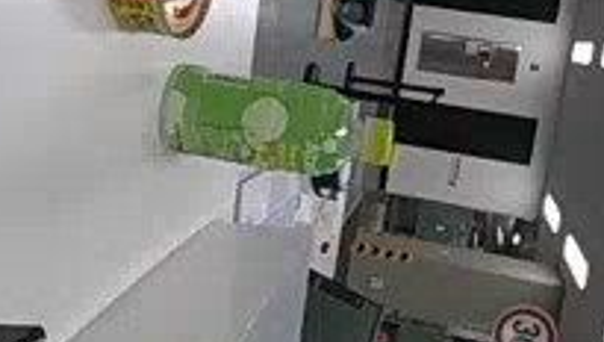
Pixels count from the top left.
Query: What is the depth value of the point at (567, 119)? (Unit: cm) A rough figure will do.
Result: 836
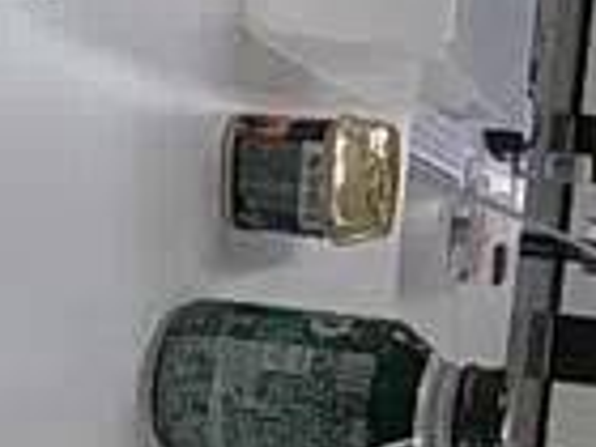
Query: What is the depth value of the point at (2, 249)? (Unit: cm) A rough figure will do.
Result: 28
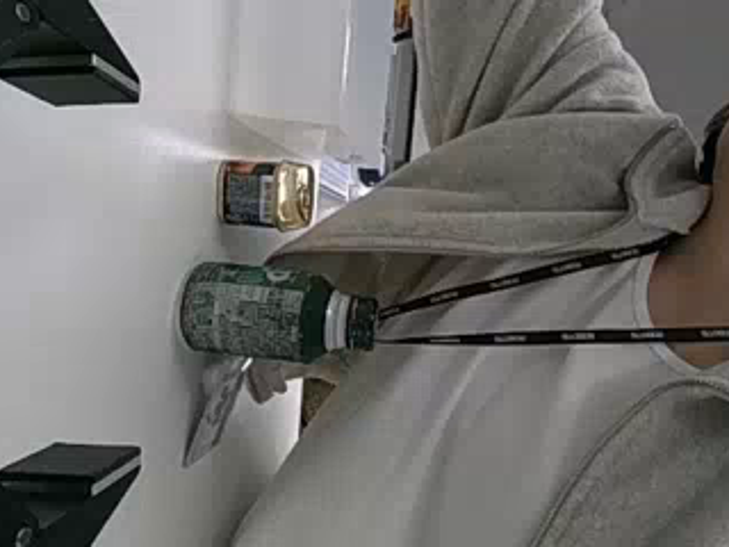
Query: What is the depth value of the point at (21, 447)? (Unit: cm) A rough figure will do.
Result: 22
